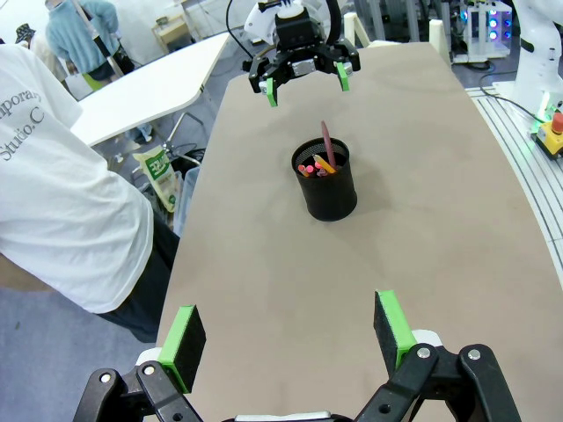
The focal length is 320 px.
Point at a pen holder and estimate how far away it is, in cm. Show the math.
Location: (331, 198)
Opposite edges: (302, 188), (350, 170)
Size in the image = sqrt((350 - 302)^2 + (188 - 170)^2) = 51 px
True size ≈ 7.3 cm
Distance = focal length * true size / size in the image = 320 * 7.3 / 51 = 45.8 cm
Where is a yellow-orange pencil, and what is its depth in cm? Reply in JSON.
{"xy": [319, 160], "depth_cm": 41.7}
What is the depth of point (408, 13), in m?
1.940
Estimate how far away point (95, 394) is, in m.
0.079
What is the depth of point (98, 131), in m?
1.054
